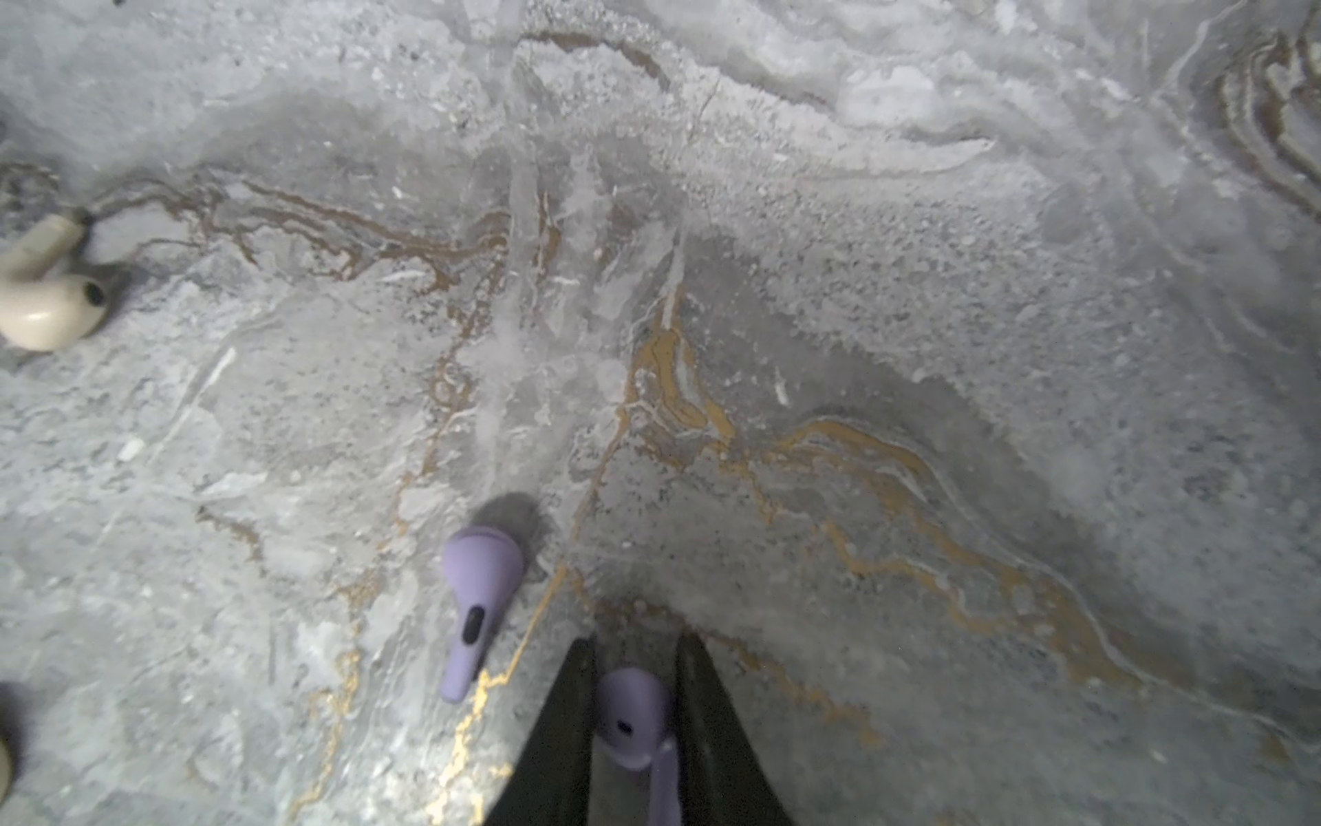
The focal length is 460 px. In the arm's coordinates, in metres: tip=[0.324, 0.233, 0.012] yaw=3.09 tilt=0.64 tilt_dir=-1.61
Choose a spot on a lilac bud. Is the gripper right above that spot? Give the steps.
Lilac bud: pixel (634, 714)
Going straight down, the gripper lands at: (643, 667)
Offset right in the image ≈ -0.001 m
Offset up in the image ≈ -0.005 m
Image right, in the arm's axes = (cos(yaw), sin(yaw)) = (cos(3.09), sin(3.09)) = (-0.999, 0.052)
Image up, in the arm's axes = (-sin(yaw), cos(yaw)) = (-0.052, -0.999)
Move = offset right × image right + offset up × image up = -0.001 × (-0.999, 0.052) + (-0.005) × (-0.052, -0.999) = (0.001, 0.005) m
Goal = tip + move = (0.324, 0.233) + (0.001, 0.005) = (0.325, 0.238) m
Distance to move = √(0.001² + 0.005²) = 0.005 m
Lined up (within 0.02 m)? 0.005 < 0.02, so yes
